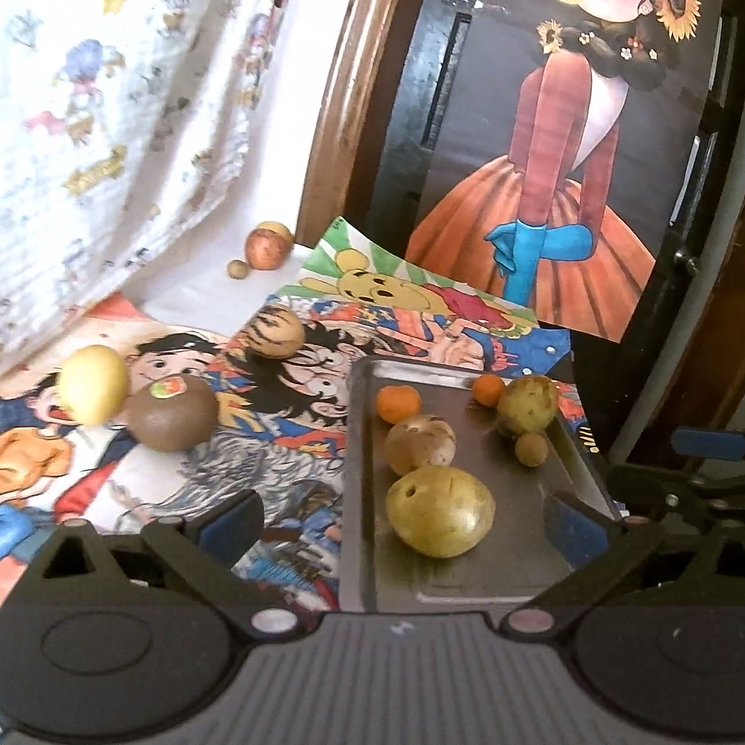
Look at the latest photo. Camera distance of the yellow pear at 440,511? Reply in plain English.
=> Relative to the camera, the yellow pear at 440,511 sits at a depth of 9.0 in.
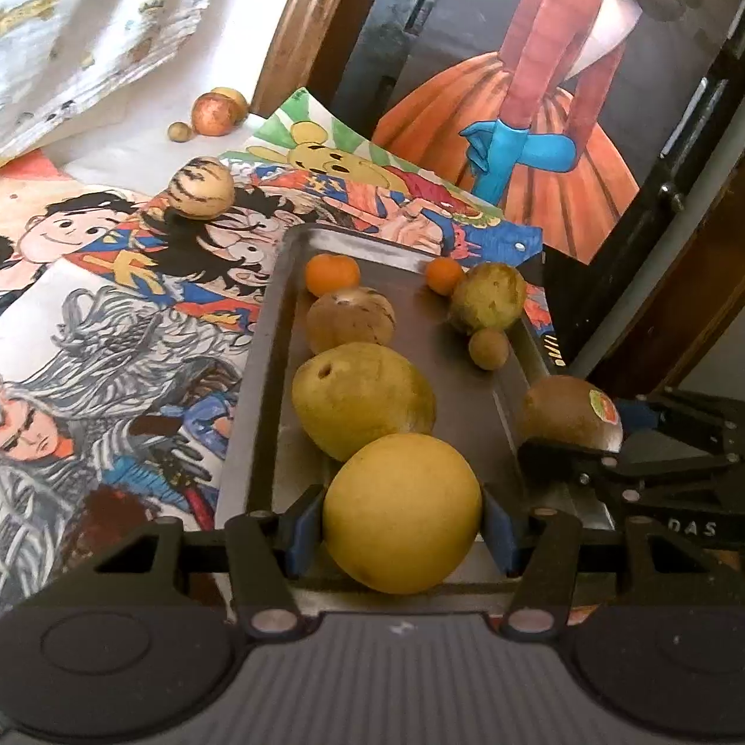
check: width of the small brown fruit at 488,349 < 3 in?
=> yes
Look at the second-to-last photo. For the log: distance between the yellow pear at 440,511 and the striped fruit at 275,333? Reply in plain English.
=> The striped fruit at 275,333 lies at a distance from the yellow pear at 440,511 of about 9.1 in.
